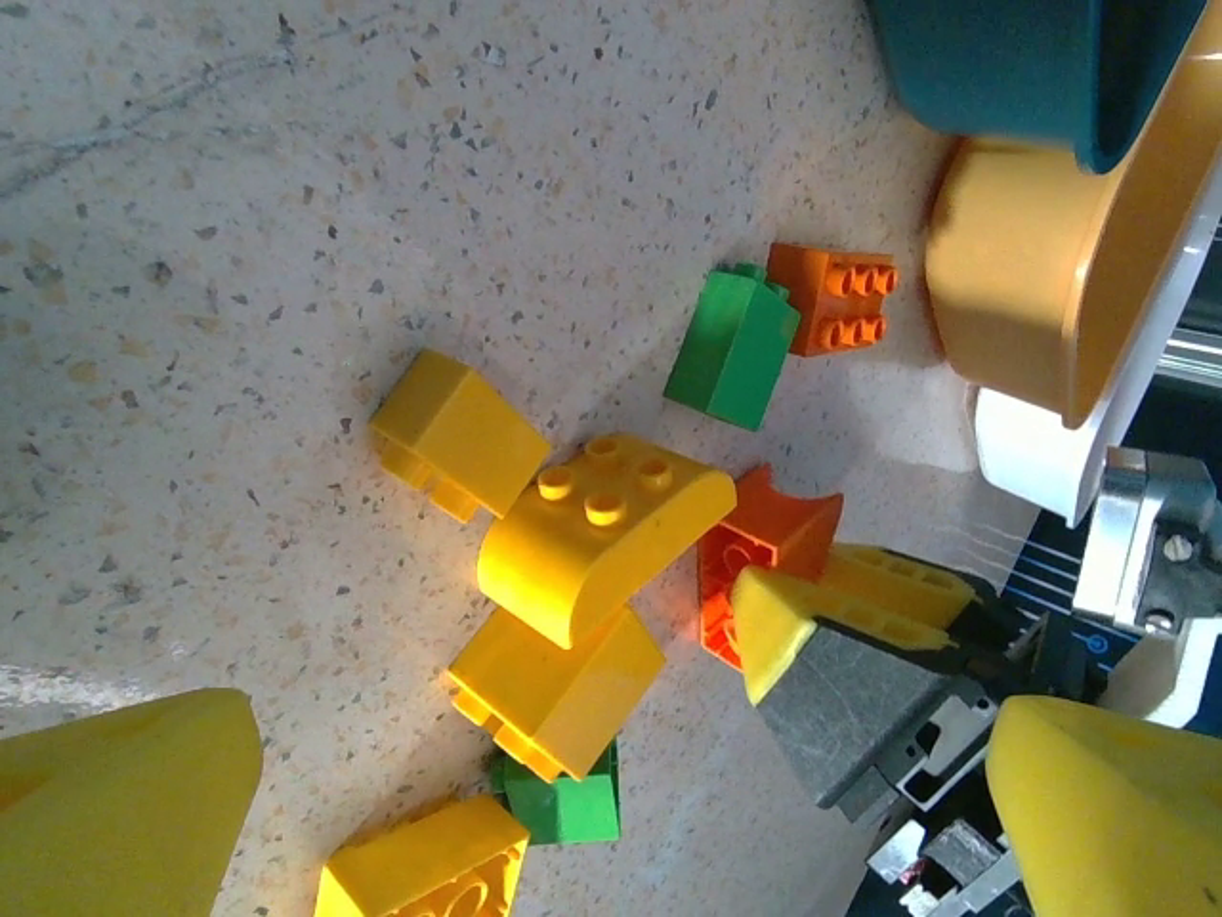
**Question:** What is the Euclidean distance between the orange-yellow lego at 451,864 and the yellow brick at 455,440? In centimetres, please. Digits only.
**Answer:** 10.6

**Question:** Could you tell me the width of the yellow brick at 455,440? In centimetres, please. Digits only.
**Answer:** 3.4

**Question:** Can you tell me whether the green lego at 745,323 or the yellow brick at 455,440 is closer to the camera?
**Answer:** yellow brick

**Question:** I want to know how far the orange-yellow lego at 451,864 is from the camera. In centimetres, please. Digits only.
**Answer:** 17.5

